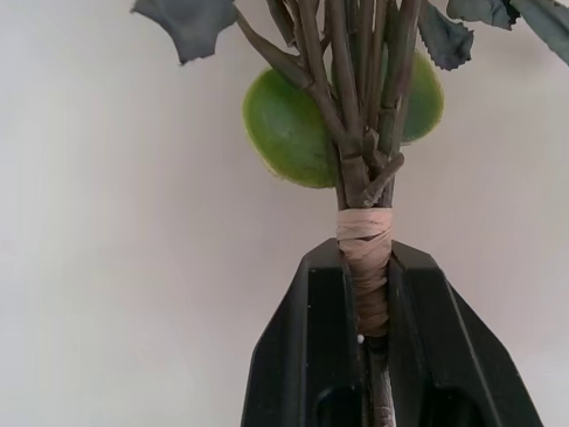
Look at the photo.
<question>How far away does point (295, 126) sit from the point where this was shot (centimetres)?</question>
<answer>9.5 cm.</answer>
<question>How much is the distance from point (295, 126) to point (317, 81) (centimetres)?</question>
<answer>1.0 cm.</answer>
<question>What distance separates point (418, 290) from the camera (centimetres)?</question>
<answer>7.4 cm.</answer>
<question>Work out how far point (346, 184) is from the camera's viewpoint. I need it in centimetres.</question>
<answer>8.9 cm.</answer>
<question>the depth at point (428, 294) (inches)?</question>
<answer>2.9 in.</answer>
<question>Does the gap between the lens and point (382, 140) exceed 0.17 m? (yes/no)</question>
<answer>No.</answer>
